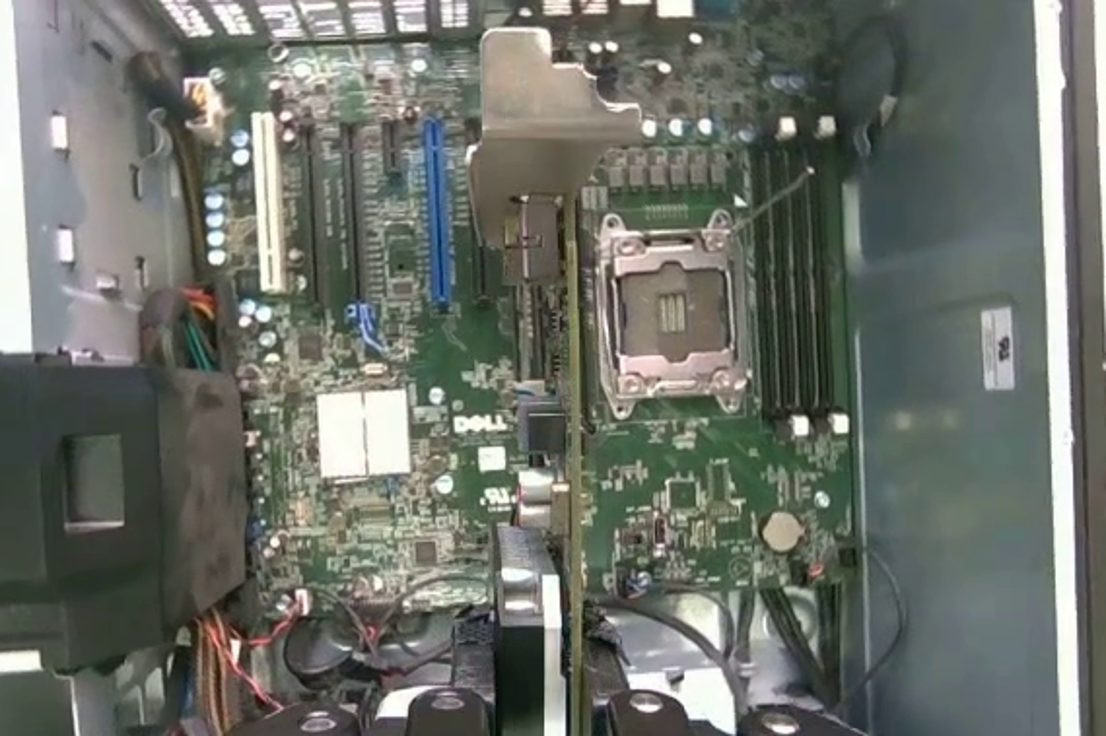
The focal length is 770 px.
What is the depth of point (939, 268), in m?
0.317
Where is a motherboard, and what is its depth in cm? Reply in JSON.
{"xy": [401, 358], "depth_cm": 38.3}
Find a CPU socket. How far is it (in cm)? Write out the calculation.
Position in the image: (667, 290)
Edges: (668, 231), (674, 396)
Size in the image = √((674 - 668)² + (396 - 231)²) = 165 px
True size ≈ 8.3 cm
Depth = focal length × true size / size in the image = 770 × 8.3 / 165 = 38.7 cm
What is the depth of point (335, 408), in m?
0.374
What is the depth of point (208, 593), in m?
0.313
